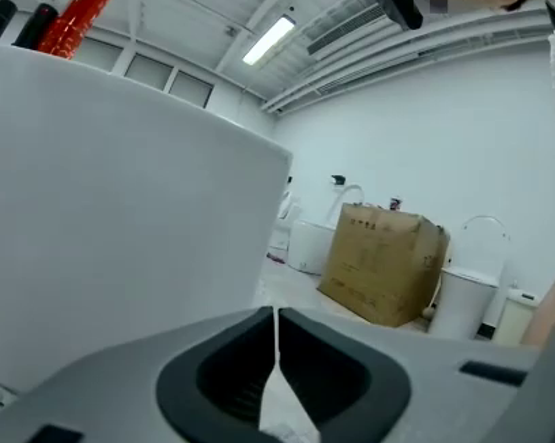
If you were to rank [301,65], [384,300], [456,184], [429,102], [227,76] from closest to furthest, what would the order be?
1. [384,300]
2. [456,184]
3. [429,102]
4. [301,65]
5. [227,76]

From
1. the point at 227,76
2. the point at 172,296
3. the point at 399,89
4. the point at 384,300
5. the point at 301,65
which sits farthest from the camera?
the point at 227,76

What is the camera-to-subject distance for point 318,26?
2049 millimetres

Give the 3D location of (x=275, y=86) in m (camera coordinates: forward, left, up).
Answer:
(3.788, 0.043, 2.822)

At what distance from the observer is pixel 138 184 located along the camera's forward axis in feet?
0.814

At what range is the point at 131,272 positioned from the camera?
26.1 cm

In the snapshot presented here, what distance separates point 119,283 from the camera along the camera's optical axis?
25.3 centimetres

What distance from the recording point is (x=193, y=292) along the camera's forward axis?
1.049 ft

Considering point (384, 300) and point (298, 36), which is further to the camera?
point (298, 36)

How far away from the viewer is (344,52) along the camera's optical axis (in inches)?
83.81

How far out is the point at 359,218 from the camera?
1.300 meters

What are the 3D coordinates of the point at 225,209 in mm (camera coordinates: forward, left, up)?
(324, 84, 18)

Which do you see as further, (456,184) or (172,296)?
(456,184)

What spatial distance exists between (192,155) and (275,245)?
258.1cm

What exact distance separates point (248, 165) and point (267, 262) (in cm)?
163.8

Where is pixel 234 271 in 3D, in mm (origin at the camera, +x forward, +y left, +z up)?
(354, 75, -88)

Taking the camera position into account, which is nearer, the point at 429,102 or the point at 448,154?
the point at 448,154

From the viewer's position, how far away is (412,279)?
107.2 cm

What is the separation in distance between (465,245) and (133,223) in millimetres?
2068

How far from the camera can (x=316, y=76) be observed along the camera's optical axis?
2707mm

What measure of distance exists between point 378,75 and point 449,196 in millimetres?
1919

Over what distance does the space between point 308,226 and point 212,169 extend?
1.634m

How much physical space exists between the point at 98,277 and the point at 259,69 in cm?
426.4
